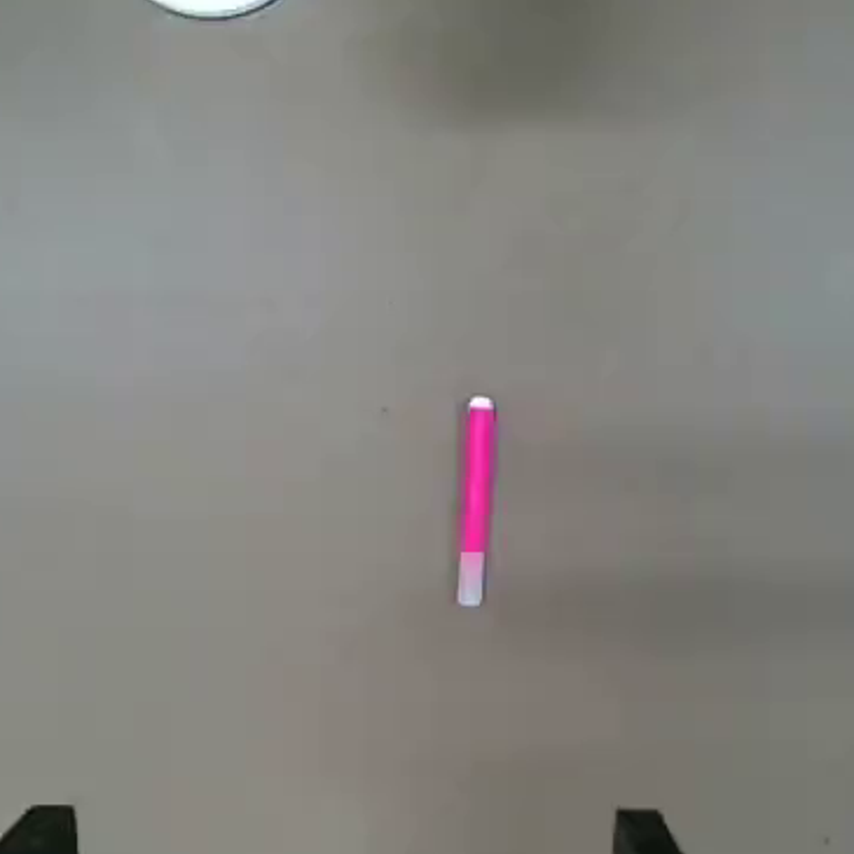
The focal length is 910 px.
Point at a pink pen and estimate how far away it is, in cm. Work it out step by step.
Pixel: (480, 410)
Edge pixels: (470, 604), (482, 399)
Apparent size = sqrt((482 - 470)^2 + (604 - 399)^2) = 205 px
Actual size ≈ 13.2 cm
Distance from the camera = focal length * actual size / apparent size = 910 * 13.2 / 205 = 58.6 cm
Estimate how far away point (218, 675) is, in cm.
61.2
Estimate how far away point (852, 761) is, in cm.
61.9
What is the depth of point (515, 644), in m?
0.604
